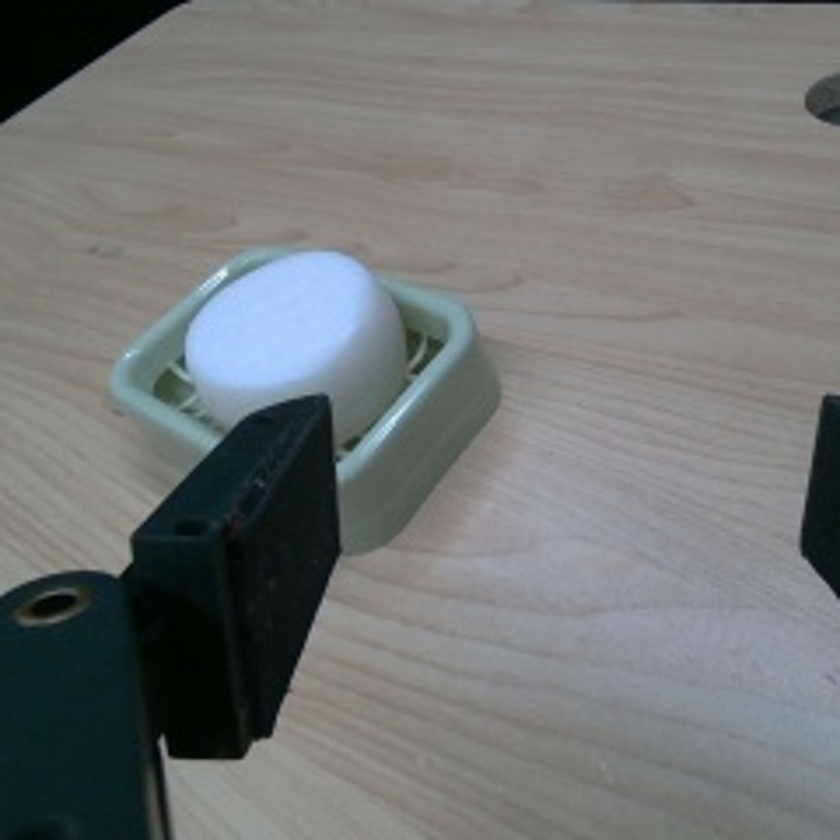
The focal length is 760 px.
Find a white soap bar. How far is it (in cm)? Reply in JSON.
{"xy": [295, 330], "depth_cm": 22.6}
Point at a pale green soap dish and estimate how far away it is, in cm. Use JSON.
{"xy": [393, 463], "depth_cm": 22.3}
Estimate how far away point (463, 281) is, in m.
0.308
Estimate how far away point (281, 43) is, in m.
0.509
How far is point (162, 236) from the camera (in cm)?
38.5
